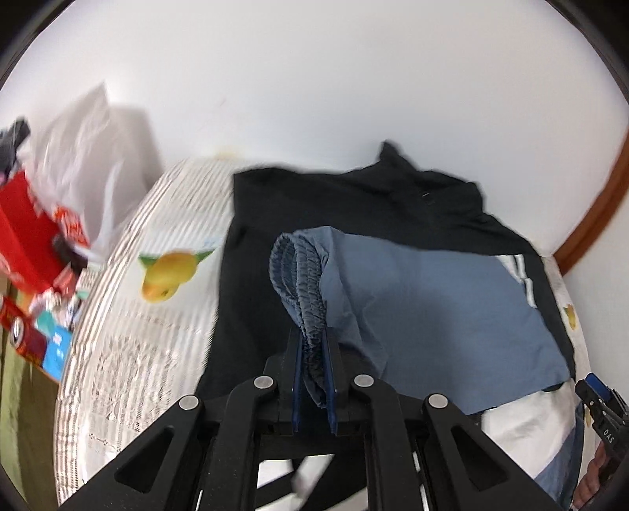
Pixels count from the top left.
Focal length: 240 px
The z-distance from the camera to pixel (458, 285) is 26 cm.
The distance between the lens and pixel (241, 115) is 29 cm.
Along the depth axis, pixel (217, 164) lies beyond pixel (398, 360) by 14 cm.
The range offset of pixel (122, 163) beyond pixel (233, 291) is 8 cm.
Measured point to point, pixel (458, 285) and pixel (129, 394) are 36 cm apart.
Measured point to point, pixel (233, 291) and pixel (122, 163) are 32 cm apart.
